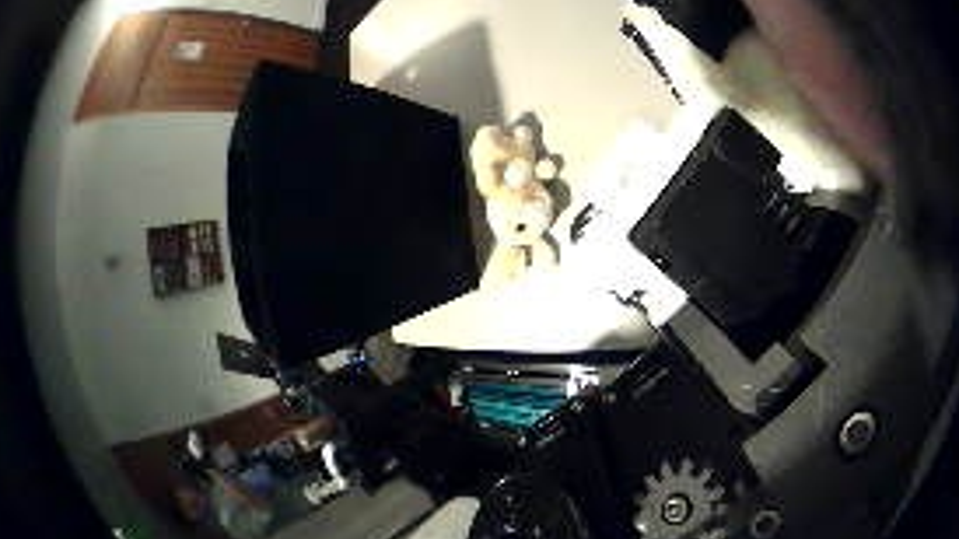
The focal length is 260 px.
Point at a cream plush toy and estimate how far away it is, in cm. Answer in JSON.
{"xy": [512, 176], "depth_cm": 28.4}
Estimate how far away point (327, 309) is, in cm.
20.5
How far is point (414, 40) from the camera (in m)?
0.430
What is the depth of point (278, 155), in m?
0.172
